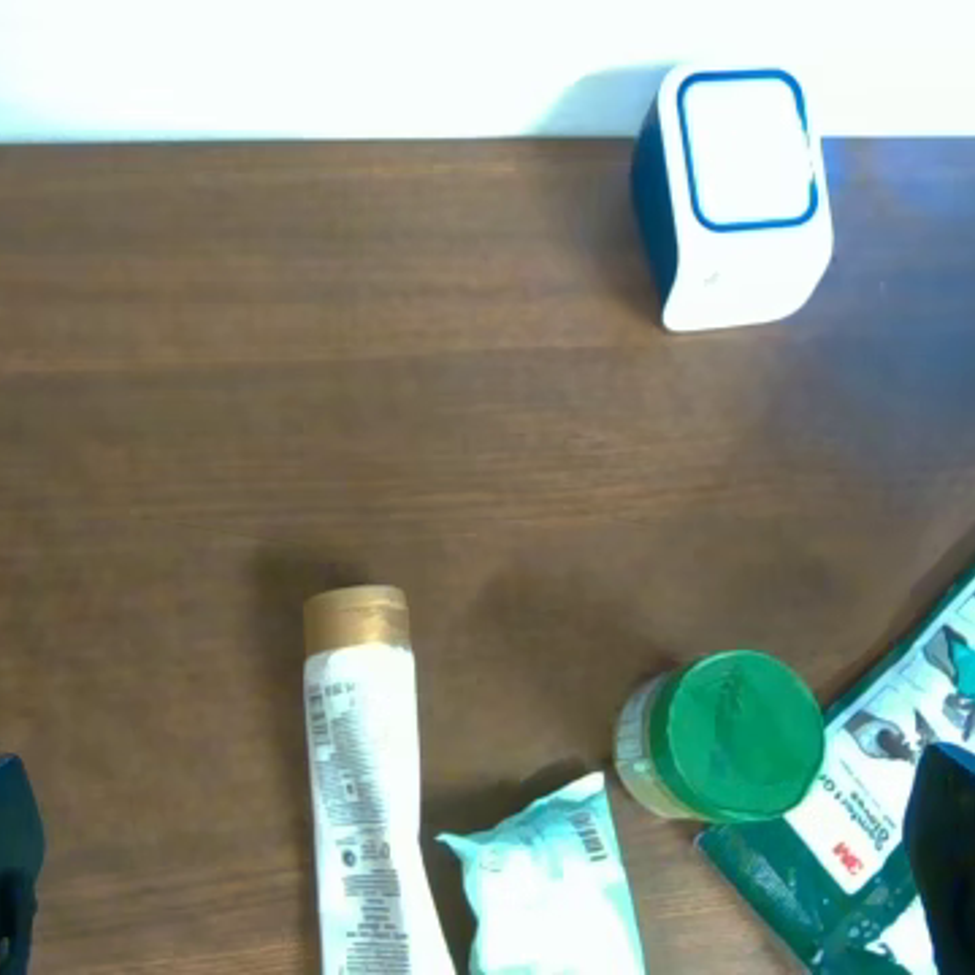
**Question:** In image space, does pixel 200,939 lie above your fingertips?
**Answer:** no

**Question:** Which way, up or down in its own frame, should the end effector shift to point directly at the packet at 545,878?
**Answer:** down

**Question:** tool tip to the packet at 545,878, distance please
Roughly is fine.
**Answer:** about 30 cm

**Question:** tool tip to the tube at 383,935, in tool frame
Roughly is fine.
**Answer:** 4 cm left, then 24 cm down, then 16 cm forward

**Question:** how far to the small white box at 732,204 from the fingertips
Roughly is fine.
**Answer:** about 43 cm

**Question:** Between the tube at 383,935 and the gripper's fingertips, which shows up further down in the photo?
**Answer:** the tube at 383,935

